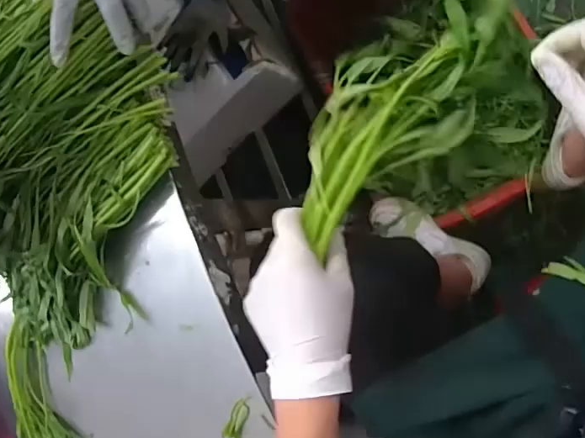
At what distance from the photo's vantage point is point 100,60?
0.481m

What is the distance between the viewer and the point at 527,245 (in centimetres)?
107.9

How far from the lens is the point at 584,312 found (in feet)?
1.408

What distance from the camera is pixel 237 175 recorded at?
48.76 inches

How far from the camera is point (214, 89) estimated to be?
98.9 centimetres

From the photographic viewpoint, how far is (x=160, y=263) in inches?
21.31

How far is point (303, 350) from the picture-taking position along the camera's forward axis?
0.348 m

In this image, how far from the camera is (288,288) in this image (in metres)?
0.361
